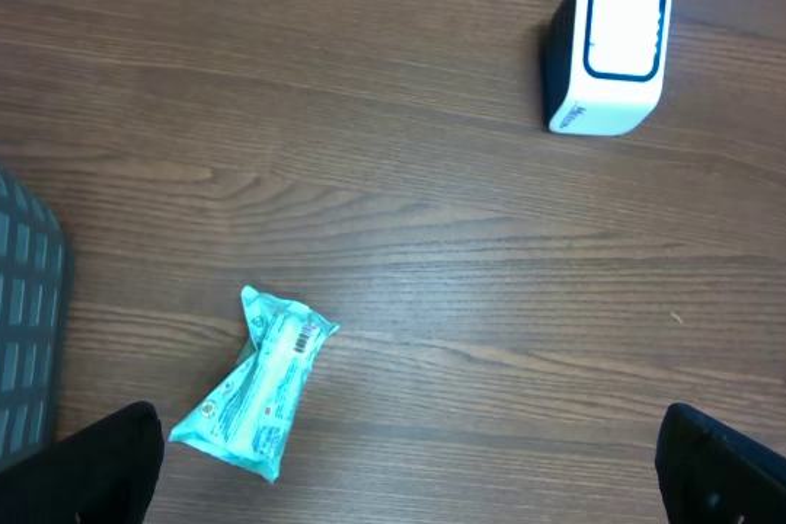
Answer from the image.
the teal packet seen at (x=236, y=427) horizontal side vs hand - left
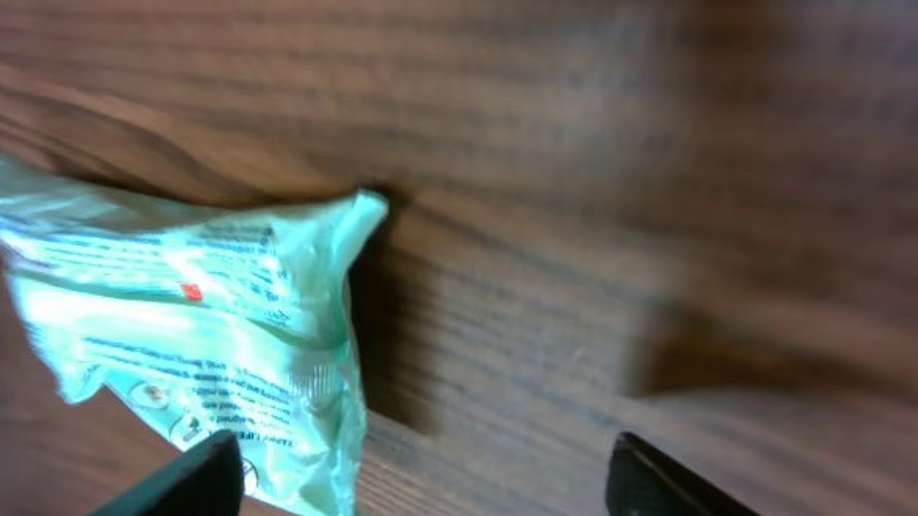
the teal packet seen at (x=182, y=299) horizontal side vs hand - left
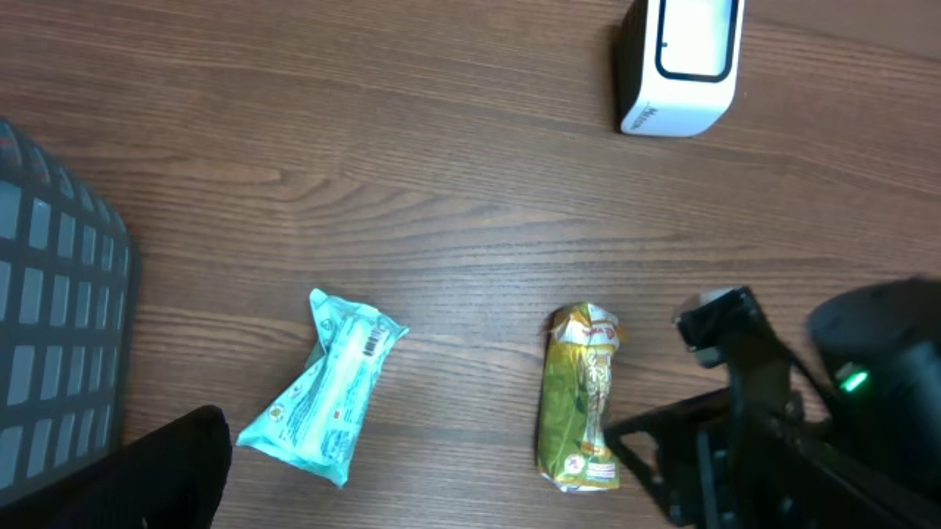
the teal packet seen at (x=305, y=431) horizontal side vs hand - left
